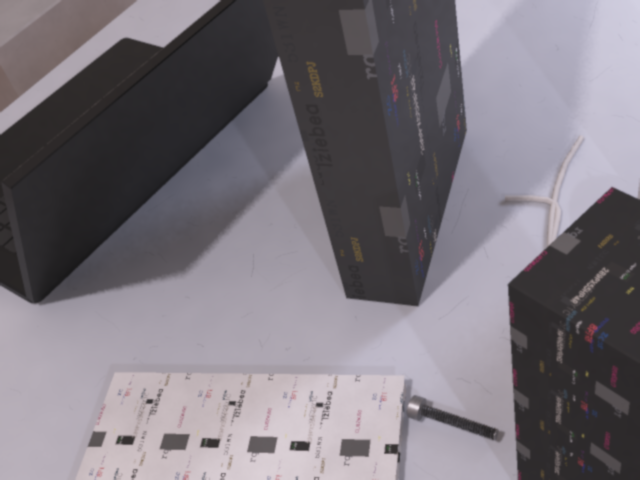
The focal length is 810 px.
**What's the depth to the laptop seen at (x=121, y=139) (cm)?**
Around 57.8 centimeters.

**Tell me how far into the scene the spot at pixel (x=575, y=313) sits, measured from the camera. Answer in cm.**
32.2 centimeters, roughly.

**From where this photo was taken, how far away is the bolt seen at (x=444, y=417) (cm)?**
50.6 centimeters.

